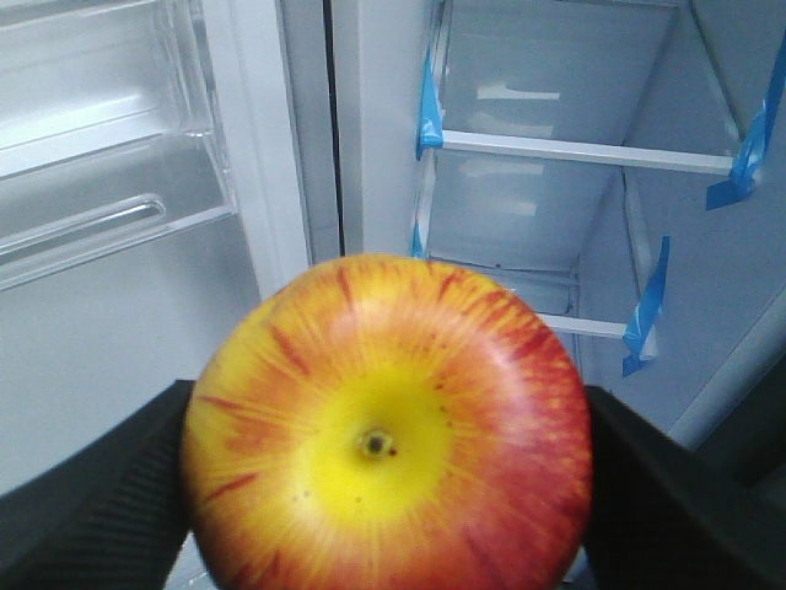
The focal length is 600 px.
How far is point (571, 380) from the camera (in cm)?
10.2
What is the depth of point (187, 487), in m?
0.10
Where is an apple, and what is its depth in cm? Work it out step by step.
Pixel: (386, 430)
Opposite edges: (184, 422), (588, 422)
Size in the image = 588 - 184 = 404 px
Actual size ≈ 6.6 cm
Distance = focal length * actual size / size in the image = 600 * 6.6 / 404 = 9.8 cm
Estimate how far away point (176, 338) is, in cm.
36.4
